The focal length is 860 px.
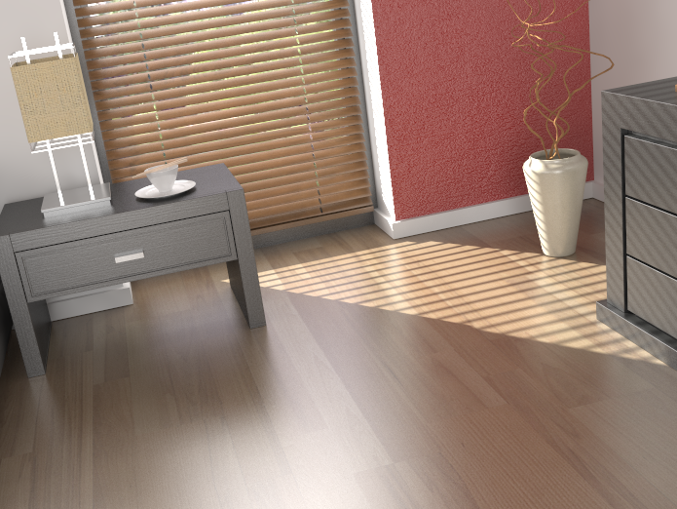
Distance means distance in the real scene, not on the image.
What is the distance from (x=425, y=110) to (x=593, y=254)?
78cm

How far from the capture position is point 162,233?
2.41 meters

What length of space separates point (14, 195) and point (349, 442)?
4.75 ft

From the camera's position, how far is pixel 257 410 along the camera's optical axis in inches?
82.0

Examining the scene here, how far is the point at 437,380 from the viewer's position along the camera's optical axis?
6.94ft

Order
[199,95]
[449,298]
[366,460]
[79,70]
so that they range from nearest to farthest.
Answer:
[366,460]
[79,70]
[449,298]
[199,95]

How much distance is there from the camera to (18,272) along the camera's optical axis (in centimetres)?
233

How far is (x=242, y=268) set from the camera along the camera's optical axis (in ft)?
8.19

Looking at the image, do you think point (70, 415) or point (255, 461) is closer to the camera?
point (255, 461)

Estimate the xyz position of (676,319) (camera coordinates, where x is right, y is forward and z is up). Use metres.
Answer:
(0.77, 2.02, -0.15)

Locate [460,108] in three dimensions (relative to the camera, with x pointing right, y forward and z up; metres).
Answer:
(0.43, 3.12, 0.52)

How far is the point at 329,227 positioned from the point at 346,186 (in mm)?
176

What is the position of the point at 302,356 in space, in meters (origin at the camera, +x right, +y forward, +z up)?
(-0.10, 2.34, -0.28)

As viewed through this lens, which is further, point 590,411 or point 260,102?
point 260,102

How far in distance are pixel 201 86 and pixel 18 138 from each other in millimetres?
681

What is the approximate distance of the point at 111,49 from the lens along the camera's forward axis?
2919mm

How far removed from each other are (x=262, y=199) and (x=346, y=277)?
1.80 feet

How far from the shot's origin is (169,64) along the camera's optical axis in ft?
9.75

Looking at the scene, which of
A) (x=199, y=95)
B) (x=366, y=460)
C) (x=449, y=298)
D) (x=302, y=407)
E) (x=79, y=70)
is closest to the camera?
(x=366, y=460)

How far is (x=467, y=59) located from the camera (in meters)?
3.07

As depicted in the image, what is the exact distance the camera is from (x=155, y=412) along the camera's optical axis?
2.13 metres

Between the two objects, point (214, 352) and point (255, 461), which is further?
point (214, 352)

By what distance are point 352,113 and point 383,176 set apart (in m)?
0.26
